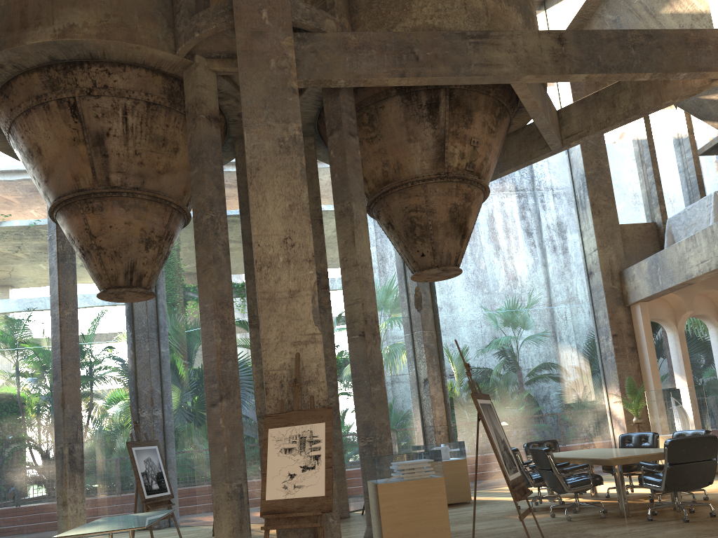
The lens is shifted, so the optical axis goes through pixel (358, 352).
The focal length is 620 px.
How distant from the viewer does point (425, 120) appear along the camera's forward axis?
8.78 meters

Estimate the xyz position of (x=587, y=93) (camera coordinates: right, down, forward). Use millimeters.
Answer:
(4876, -5515, 13123)

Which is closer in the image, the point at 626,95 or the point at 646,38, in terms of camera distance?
the point at 646,38

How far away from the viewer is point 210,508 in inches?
1470

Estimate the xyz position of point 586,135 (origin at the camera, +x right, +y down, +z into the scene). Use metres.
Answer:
(3.70, -3.52, 10.01)

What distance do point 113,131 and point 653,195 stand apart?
10.6 m

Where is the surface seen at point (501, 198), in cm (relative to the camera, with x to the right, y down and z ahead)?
(1269, -1368, 5482)

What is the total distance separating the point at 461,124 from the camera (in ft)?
29.1

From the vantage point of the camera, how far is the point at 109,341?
4730 cm

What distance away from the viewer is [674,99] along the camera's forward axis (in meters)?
9.10

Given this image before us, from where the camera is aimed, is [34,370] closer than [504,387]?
Yes

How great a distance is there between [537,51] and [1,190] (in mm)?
44267

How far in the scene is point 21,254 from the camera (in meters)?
44.0

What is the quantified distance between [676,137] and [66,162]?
50580 millimetres

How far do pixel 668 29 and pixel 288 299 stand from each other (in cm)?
668

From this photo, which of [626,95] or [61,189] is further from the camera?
[626,95]

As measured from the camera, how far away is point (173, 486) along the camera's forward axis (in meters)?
35.6

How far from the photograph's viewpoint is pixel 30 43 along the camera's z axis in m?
7.44

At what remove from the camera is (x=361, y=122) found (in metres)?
9.09

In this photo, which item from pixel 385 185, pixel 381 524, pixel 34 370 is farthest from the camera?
pixel 34 370

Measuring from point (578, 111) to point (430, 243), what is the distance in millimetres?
3508

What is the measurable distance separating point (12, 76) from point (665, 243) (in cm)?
1118

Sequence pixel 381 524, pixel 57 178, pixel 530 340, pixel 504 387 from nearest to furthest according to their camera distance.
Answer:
pixel 381 524 → pixel 57 178 → pixel 504 387 → pixel 530 340
